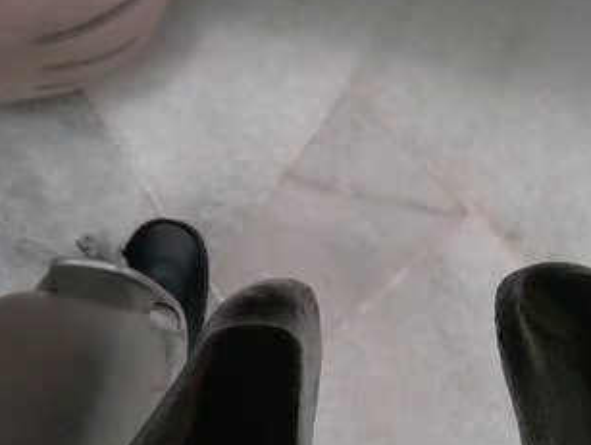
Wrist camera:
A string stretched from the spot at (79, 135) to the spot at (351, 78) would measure 21.8 cm.
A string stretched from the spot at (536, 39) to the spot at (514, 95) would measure 4.8 cm.
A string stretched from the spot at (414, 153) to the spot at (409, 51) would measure 8.1 cm.
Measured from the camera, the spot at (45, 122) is 60.9 cm away.
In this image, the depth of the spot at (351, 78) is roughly 63.2 cm.
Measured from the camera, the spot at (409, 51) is 63.6 cm away.
